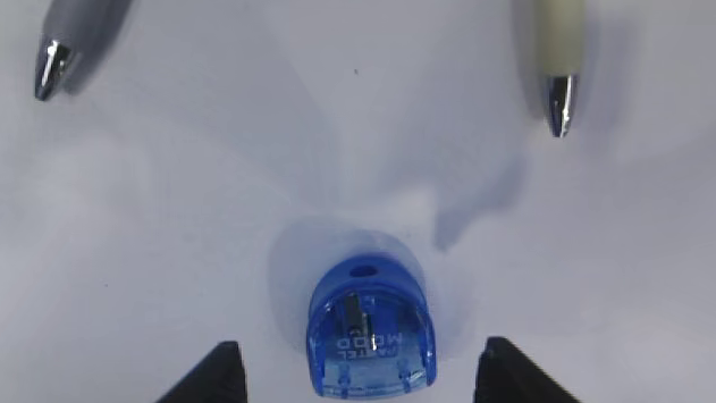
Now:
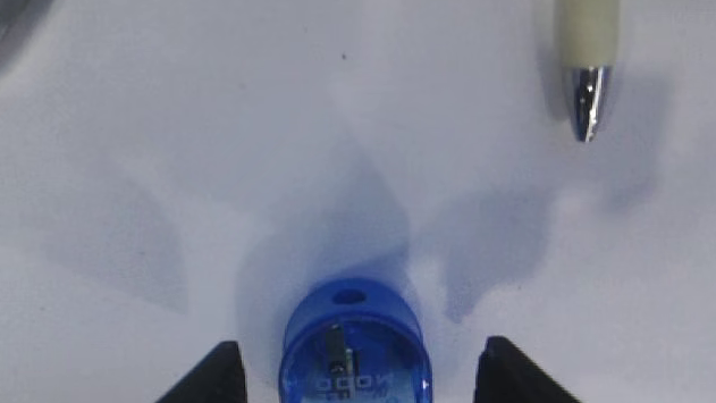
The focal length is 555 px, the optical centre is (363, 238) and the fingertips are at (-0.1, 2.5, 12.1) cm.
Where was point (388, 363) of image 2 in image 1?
[398, 326]
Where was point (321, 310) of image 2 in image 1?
[340, 282]
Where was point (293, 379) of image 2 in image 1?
[318, 341]
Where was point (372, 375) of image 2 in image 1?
[384, 335]
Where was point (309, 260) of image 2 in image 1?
[328, 243]
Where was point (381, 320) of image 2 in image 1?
[391, 291]
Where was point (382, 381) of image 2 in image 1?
[393, 340]
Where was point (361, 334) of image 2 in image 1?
[374, 302]
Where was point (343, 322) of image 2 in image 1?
[358, 291]
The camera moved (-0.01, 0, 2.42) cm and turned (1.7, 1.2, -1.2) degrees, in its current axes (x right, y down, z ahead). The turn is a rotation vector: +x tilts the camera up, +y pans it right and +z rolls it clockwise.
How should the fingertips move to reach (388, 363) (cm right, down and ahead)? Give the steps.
Match in image 1: (398, 326)
Lens distortion: small
Corrected for the turn = (398, 326) rotated by (-1.7, -1.2, 1.2) degrees = (384, 343)
Disparity in y = 343 − 363 = -20 px
Pixels from centre = 343 − 238 = 105 px
Depth = (focal length × move down − pixels from centre × move ahead) / disparity = (555 × 0 − 105 × 2.42) / (-20) = (0 − 254.1) / (-20) = -254.1 / (-20) = 12.7 cm
Right of the camera = (x − centre x) × depth / focal length = (388 − 363) × 12.7 / 555 = 0.6 cm
Down from the camera = (y − centre y) × depth / focal length = (363 − 238) × 12.7 / 555 = 2.9 cm
From the fingertips = (right, down, depth) − fingertips = (0.6, 2.9, 12.7) − (-0.1, 2.5, 12.1) = (0.7, 0.4, 0.6) cm
If I closed now, would that point be between the fingertips? yes
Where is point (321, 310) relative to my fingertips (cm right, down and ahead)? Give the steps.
Match in image 1: (340, 282)
Lens distortion: small
Corrected for the turn = (340, 282) rotated by (-1.7, -1.2, 1.2) degrees = (327, 298)
Disparity in y = 298 − 310 = -12 px
Pixels from centre = 298 − 238 = 60 px
Depth = (focal length × move down − pixels from centre × move ahead) / disparity = (555 × 0 − 60 × 2.42) / (-12) = (0 − 145.2) / (-12) = -145.2 / (-12) = 12.1 cm
Right of the camera = (x − centre x) × depth / focal length = (321 − 363) × 12.1 / 555 = -0.9 cm
Down from the camera = (y − centre y) × depth / focal length = (310 − 238) × 12.1 / 555 = 1.6 cm
From the fingertips = (right, down, depth) − fingertips = (-0.9, 1.6, 12.1) − (-0.1, 2.5, 12.1) = (-0.8, -0.9, 0.0) cm
If I closed now, would that point be between the fingertips? yes
